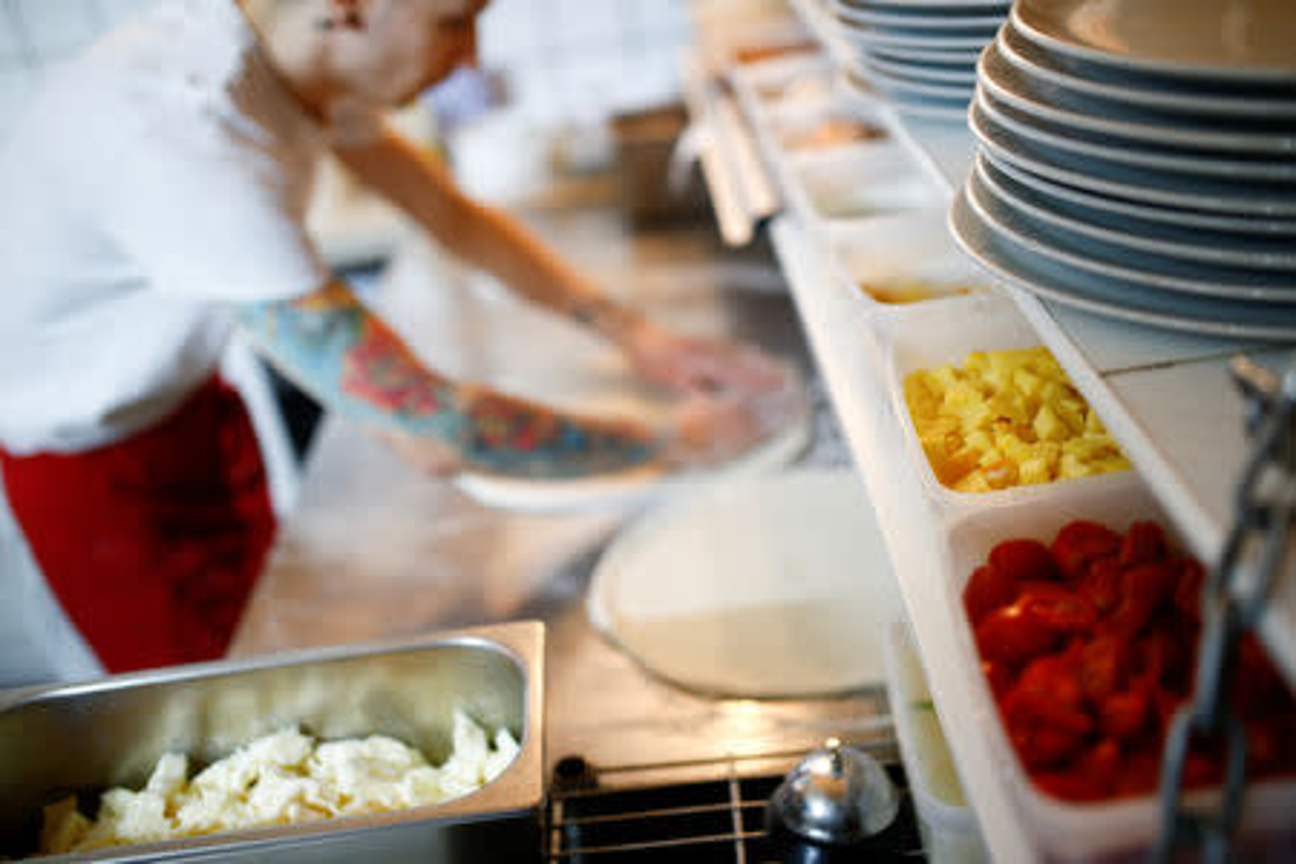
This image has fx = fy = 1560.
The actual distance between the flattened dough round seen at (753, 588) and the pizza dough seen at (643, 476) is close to 0.2 metres.
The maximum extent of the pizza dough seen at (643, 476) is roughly 0.3 metres.
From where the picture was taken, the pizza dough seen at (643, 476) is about 1.5 metres away.
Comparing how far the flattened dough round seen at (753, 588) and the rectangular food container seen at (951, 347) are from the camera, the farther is the flattened dough round.
